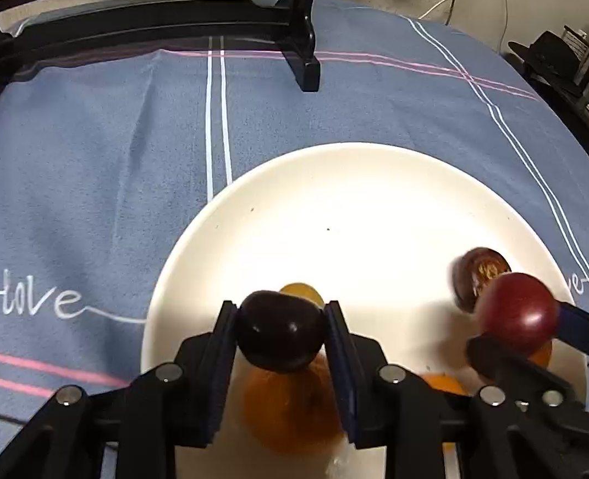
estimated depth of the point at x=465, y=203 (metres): 0.212
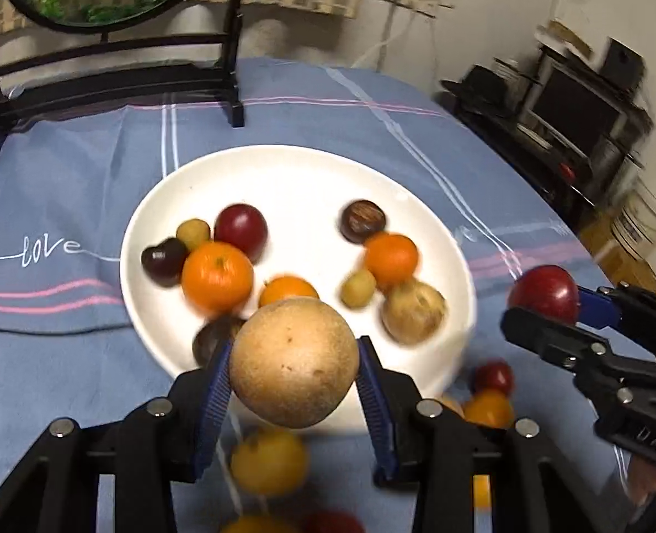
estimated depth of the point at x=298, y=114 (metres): 0.430
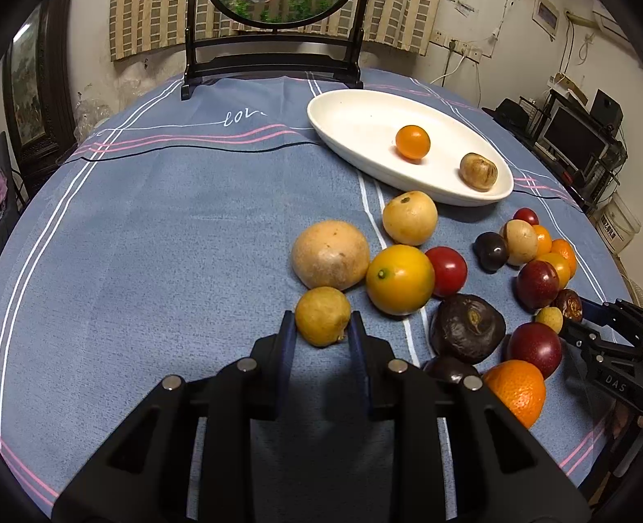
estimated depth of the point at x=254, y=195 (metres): 0.182
